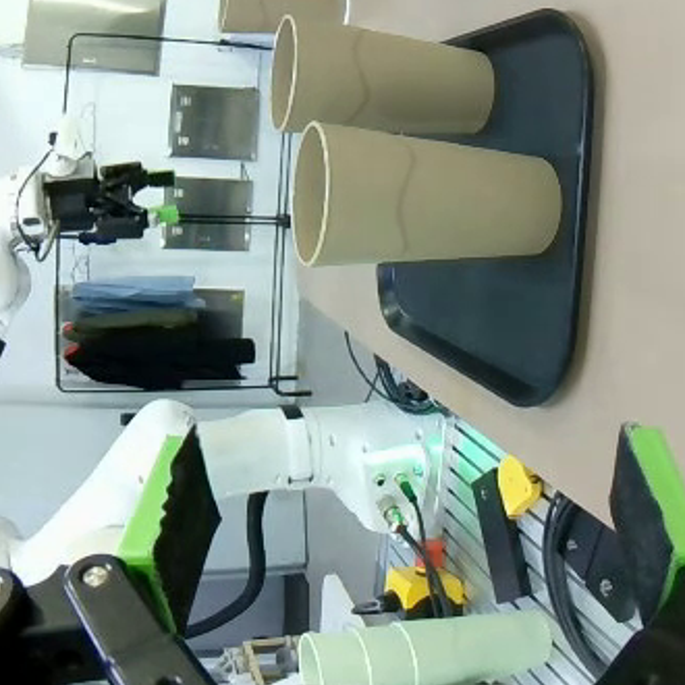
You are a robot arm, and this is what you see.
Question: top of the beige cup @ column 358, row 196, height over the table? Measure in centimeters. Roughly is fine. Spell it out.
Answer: sixteen centimetres

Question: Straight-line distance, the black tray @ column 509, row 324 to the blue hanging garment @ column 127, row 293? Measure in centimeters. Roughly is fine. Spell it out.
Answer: three hundred seventy-five centimetres

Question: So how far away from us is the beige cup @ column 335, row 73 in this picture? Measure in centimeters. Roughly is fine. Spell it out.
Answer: fifty centimetres

